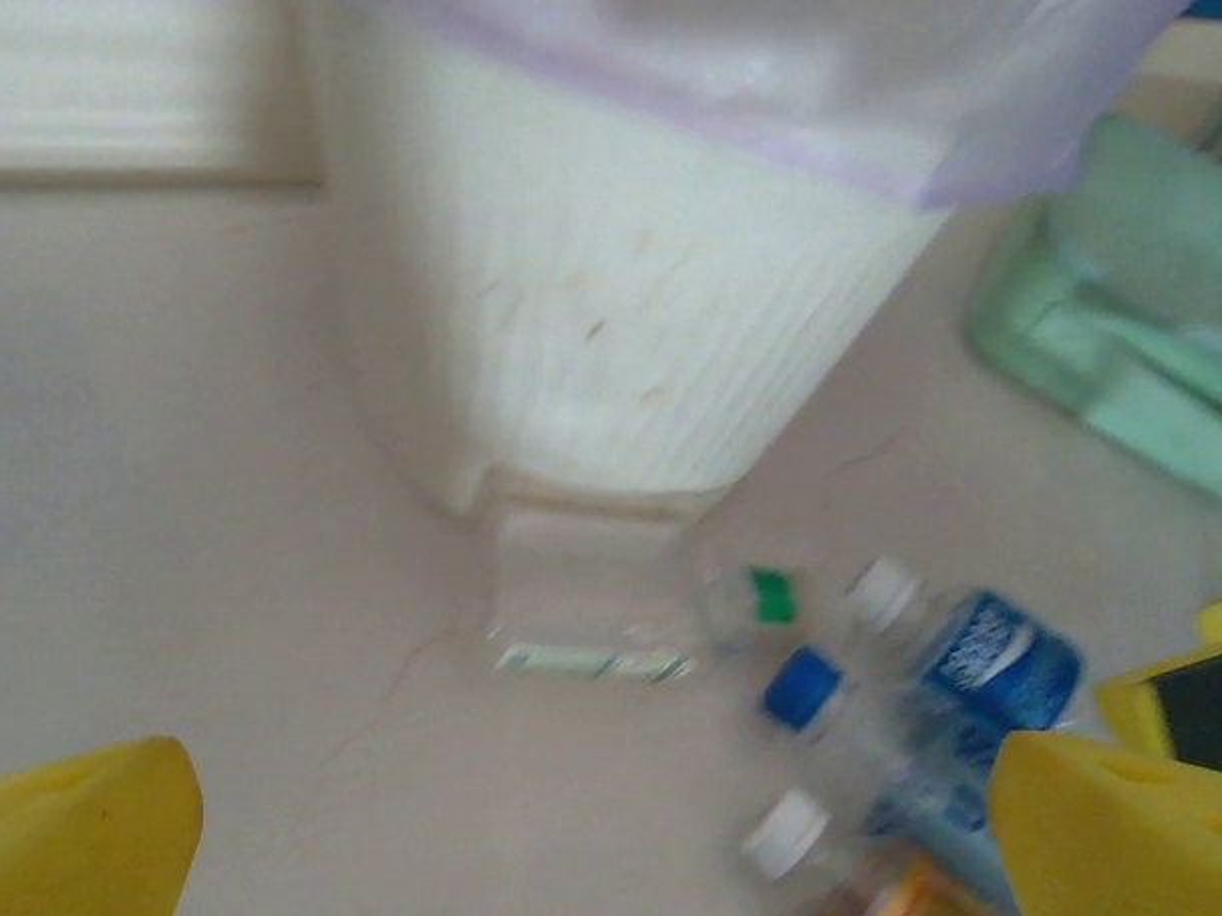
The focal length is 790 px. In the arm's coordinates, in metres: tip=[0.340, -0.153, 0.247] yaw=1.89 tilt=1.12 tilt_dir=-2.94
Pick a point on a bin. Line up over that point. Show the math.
Bin: at (596, 300)
Where the gripper would land: below the image
Gap right in the image ≈ 0.016 m
Gap up in the image ≈ 0.155 m
Image right, in the arm's axes = (cos(yaw), sin(yaw)) = (cos(1.89), sin(1.89)) = (-0.314, 0.949)
Image up, in the arm's axes = (-sin(yaw), cos(yaw)) = (-0.949, -0.314)
Move = gap right × image right + gap up × image up = 0.016 × (-0.314, 0.949) + 0.155 × (-0.949, -0.314) = (-0.152, -0.033) m
Goal = tip + move = (0.340, -0.153) + (-0.152, -0.033) = (0.188, -0.186) m
Length of the move = √((-0.152)² + (-0.033)²) = 0.156 m
Already lined up (within 0.02 m)? 0.156 ≥ 0.02, so no
